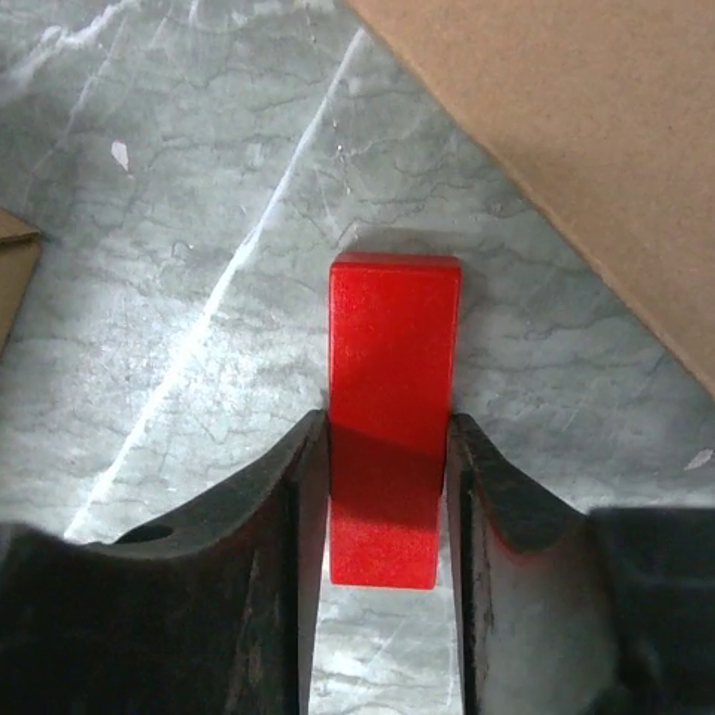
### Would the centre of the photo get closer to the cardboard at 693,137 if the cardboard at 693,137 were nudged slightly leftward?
yes

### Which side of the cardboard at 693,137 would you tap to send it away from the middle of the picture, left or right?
left

